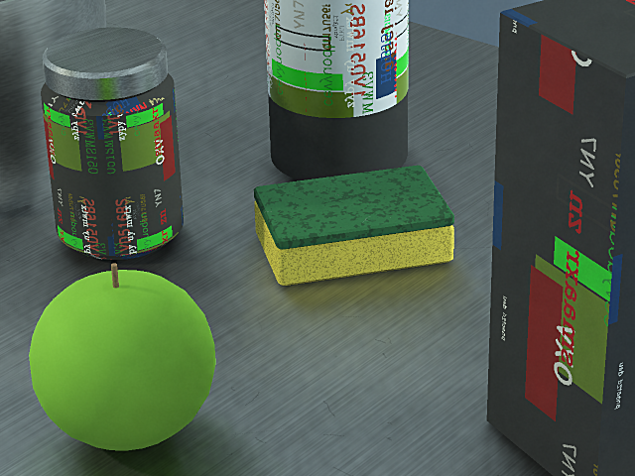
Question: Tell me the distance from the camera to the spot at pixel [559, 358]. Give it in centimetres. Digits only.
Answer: 65.6

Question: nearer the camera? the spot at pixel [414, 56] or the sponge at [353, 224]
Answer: sponge at [353, 224]

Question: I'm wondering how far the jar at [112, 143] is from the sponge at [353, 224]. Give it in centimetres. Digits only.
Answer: 12.2

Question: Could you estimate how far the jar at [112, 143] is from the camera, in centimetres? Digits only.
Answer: 80.7

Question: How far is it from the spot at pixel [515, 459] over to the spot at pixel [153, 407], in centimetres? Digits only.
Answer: 15.0

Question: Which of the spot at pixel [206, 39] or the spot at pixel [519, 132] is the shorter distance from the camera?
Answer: spot at pixel [519, 132]

